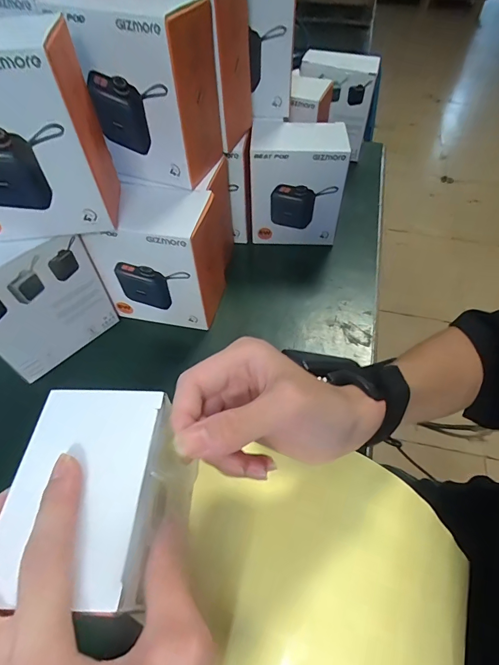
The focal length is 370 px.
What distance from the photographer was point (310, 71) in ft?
1.579

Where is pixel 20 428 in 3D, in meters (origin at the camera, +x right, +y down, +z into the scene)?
(-0.215, 0.091, 0.358)

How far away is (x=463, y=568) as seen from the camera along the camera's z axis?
30.2cm

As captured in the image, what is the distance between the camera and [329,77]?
486 millimetres

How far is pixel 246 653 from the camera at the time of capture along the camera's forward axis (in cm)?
21.5

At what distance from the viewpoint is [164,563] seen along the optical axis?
174mm

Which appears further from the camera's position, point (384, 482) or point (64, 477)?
point (384, 482)

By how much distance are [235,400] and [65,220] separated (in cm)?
18.3

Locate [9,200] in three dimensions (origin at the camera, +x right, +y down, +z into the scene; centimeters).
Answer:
(-16.0, -8.8, 26.1)

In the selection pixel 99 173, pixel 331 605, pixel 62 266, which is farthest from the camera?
pixel 62 266

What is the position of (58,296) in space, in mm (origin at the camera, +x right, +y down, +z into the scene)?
(-155, -28, 313)

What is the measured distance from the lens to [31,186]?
255mm

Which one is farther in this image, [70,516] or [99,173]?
[99,173]

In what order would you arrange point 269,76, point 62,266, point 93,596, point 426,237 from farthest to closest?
point 426,237
point 269,76
point 62,266
point 93,596

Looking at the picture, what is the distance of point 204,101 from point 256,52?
105 mm

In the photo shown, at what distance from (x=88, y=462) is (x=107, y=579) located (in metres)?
0.052

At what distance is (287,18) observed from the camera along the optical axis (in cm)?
33.1

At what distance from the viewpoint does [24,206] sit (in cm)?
26.5

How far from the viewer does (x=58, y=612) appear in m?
0.139

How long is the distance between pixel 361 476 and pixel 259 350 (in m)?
0.145

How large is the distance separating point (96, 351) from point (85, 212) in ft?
0.514

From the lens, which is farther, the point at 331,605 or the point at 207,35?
the point at 207,35

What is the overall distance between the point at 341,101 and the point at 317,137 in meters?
0.153
